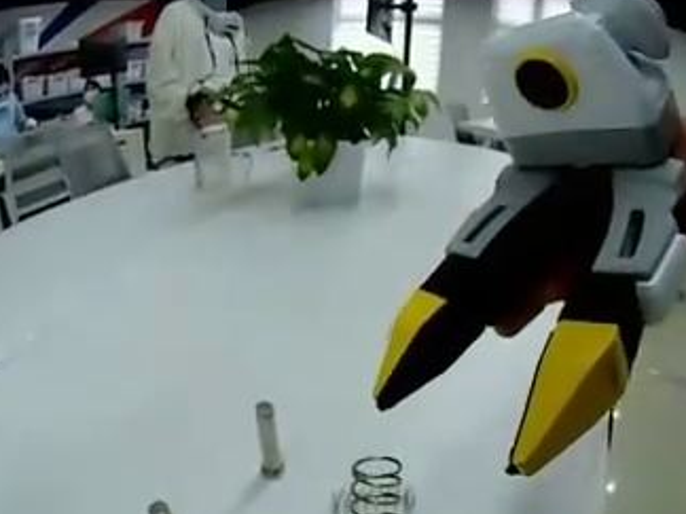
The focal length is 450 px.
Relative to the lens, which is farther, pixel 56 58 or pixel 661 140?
pixel 56 58

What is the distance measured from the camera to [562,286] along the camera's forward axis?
0.184 meters

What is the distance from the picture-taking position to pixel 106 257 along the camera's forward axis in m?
0.650

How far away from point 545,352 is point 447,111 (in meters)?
3.760

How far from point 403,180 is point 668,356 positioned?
1827mm

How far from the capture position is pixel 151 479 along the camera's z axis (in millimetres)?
263

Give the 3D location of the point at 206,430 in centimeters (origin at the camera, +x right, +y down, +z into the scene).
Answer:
(-10.7, 12.7, 31.2)

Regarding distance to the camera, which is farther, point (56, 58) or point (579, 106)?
point (56, 58)

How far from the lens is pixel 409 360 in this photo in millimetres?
161

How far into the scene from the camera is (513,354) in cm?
41.4

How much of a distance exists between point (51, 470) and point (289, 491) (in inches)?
7.47

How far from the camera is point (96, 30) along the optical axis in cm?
438.1

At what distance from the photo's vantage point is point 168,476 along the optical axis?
10.51 inches

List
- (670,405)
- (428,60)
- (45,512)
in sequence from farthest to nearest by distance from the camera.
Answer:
(428,60) > (670,405) > (45,512)

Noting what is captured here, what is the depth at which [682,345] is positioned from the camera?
195.4 cm

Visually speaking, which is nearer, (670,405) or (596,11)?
(596,11)

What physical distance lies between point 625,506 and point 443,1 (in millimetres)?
5827

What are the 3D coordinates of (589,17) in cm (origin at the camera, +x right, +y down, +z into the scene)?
(8.8, -9.8, 13.5)

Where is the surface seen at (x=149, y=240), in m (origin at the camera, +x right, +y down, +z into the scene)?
(-0.323, -0.041, 0.706)

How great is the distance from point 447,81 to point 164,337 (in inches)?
217.06

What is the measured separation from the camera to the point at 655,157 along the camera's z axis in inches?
5.56

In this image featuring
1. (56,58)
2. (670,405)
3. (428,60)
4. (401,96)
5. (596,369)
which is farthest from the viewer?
(428,60)

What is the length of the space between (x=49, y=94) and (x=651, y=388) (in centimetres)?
601.3
